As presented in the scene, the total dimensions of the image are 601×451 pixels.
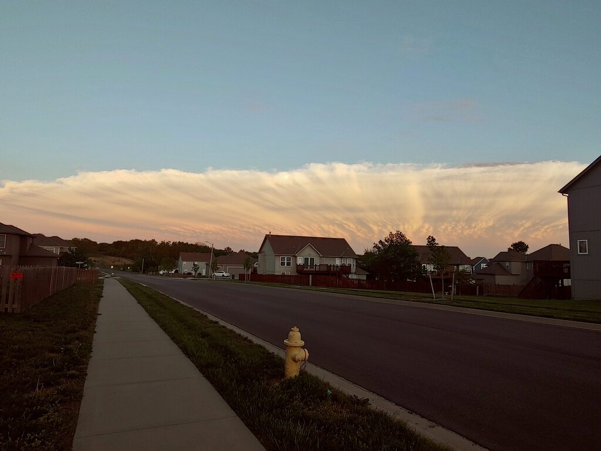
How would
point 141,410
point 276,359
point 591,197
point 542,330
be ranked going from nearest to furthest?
point 141,410
point 276,359
point 542,330
point 591,197

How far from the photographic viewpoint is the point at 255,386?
5879mm

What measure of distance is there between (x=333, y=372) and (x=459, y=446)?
10.6 feet

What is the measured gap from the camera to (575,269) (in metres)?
27.5

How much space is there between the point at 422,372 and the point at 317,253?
202ft

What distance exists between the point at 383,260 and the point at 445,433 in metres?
51.4

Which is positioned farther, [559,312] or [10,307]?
[559,312]

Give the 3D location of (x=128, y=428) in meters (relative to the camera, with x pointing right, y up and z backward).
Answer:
(-1.84, -2.18, -4.47)

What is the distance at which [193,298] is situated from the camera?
23344mm

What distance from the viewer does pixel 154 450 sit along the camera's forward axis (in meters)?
3.97

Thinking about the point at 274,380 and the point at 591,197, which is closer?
the point at 274,380

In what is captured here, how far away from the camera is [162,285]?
39.8 m

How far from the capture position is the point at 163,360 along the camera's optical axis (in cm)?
764

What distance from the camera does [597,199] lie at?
2653 centimetres

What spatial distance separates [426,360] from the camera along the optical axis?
27.3 feet

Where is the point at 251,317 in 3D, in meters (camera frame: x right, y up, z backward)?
(-1.75, -3.29, -14.95)

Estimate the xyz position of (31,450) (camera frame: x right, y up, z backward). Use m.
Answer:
(-2.51, -2.09, -3.89)

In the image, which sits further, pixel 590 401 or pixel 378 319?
pixel 378 319

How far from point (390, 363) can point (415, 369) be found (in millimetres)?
593

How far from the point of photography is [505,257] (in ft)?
217

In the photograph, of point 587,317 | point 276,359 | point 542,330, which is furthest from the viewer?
point 587,317

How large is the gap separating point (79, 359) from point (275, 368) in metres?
3.56

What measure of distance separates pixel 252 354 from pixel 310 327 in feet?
16.0
